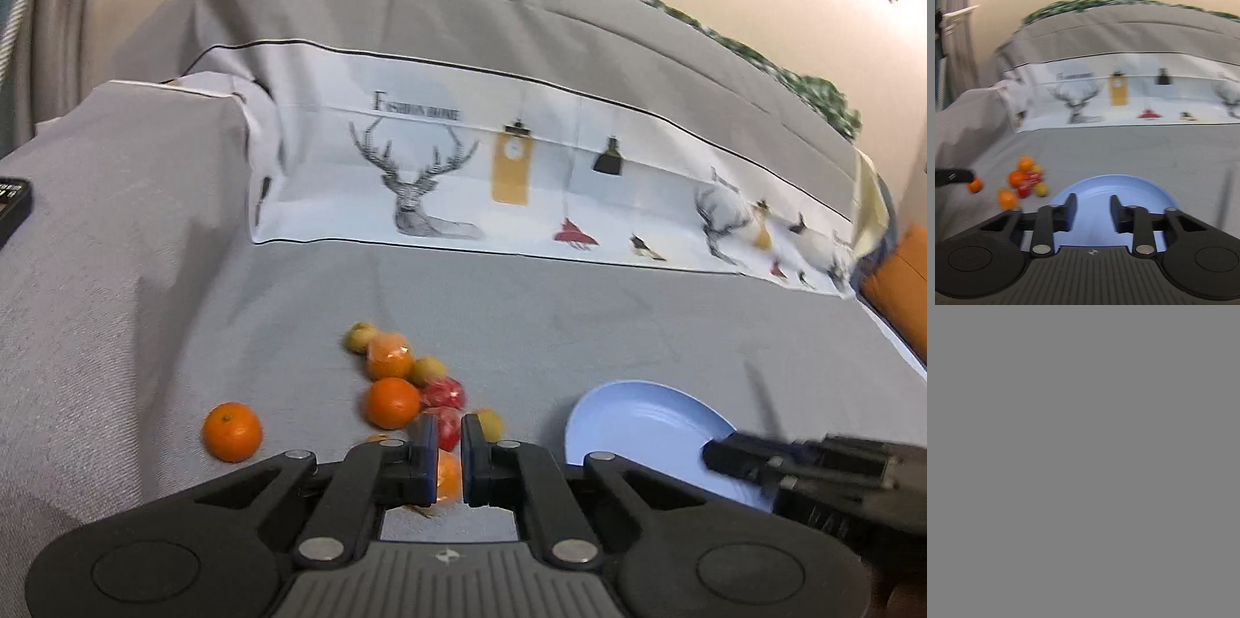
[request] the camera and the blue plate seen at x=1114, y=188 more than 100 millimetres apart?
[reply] yes
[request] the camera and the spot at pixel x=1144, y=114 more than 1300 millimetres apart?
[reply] no
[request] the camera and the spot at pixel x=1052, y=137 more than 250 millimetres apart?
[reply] yes
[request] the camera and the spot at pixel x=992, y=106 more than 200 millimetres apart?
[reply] yes
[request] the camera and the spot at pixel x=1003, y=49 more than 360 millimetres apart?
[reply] yes
